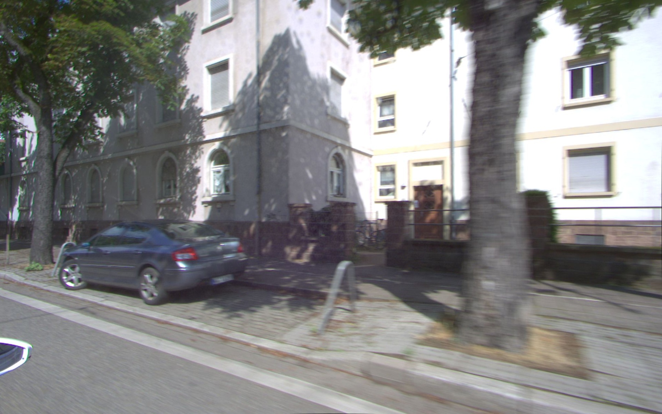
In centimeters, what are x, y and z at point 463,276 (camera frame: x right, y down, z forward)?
(292, 134, 746)

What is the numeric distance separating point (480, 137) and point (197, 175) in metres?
11.4

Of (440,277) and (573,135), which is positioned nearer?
(440,277)

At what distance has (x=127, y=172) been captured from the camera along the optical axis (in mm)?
15540

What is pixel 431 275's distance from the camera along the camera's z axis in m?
7.66

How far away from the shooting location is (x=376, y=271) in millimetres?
8182

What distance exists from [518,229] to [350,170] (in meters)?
10.6

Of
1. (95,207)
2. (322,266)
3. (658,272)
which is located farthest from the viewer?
(95,207)

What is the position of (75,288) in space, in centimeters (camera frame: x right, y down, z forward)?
(-551, 156, 729)

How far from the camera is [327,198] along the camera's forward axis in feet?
39.9

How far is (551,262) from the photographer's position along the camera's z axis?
22.3ft

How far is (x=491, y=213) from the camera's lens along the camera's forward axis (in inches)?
133

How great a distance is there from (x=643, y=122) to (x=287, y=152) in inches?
441

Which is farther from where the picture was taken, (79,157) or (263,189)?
(79,157)

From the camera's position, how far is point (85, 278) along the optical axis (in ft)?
22.9

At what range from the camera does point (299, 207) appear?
33.3 feet

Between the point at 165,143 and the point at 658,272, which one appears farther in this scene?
the point at 165,143

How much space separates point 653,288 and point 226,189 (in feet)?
38.3

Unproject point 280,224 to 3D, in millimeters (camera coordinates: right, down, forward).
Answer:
(-1579, 330, 10543)

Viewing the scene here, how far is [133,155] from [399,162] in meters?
11.8

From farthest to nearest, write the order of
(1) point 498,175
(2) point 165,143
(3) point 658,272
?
(2) point 165,143
(3) point 658,272
(1) point 498,175

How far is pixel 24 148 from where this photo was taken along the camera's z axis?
22.0m

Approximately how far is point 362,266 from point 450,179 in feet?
22.1
